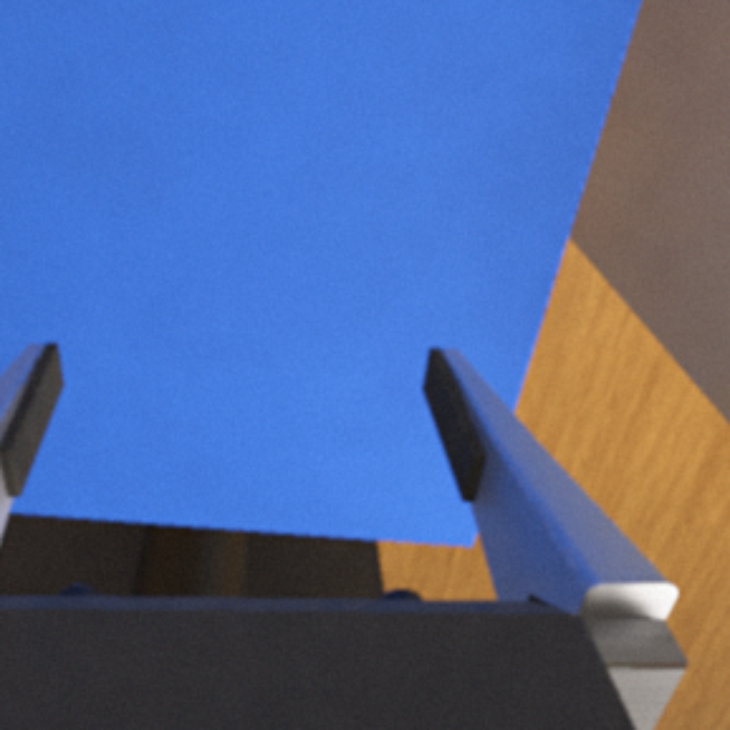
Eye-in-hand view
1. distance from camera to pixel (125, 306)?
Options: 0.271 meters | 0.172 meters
0.271 meters
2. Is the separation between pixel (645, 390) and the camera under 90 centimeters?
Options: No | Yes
No
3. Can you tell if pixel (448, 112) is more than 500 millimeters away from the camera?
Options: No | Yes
No
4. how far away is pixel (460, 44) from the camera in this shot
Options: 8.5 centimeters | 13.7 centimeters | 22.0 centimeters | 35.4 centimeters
22.0 centimeters
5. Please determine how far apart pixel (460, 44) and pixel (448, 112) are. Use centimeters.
2.5 centimeters.
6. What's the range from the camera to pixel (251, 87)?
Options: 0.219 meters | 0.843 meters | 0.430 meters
0.219 meters
